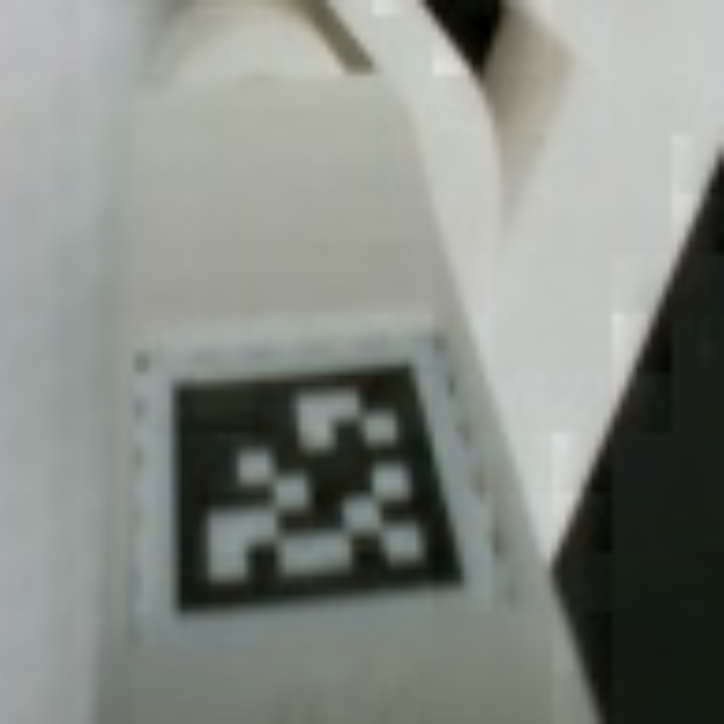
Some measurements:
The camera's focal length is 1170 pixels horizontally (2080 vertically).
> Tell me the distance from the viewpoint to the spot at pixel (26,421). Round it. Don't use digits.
Seventeen centimetres
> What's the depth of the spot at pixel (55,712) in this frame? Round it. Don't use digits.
Seventeen centimetres
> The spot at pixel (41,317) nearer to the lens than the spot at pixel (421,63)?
No
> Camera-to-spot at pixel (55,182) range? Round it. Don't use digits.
Sixteen centimetres
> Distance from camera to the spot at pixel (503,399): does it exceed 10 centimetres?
Yes
